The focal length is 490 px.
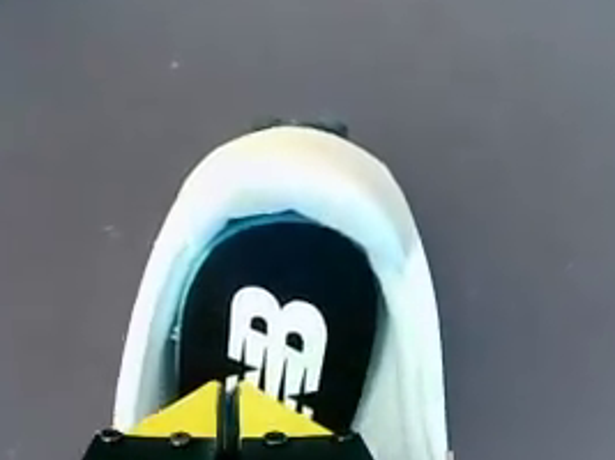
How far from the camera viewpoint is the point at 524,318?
0.692 ft

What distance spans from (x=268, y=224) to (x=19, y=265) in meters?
0.158

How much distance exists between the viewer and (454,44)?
0.738 ft

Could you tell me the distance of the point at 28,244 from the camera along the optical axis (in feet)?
0.674

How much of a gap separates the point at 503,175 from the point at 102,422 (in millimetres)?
219

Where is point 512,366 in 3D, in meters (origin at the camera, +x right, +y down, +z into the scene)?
(0.098, 0.064, 0.208)

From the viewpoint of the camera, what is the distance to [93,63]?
217 mm

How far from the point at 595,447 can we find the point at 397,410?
6.62 inches

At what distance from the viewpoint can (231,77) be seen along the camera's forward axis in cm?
21.8

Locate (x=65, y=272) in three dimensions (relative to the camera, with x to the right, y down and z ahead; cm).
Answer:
(-11.1, 2.1, 20.5)

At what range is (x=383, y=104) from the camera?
0.721 feet

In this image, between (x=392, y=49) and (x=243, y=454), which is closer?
(x=243, y=454)

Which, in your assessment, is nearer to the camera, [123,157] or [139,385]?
[139,385]

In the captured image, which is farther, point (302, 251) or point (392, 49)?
point (392, 49)

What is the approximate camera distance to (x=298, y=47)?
0.727 ft

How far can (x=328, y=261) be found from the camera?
0.123m

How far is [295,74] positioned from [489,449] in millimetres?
200

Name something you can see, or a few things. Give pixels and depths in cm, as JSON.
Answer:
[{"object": "black insole", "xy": [279, 309], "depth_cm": 12.9}]
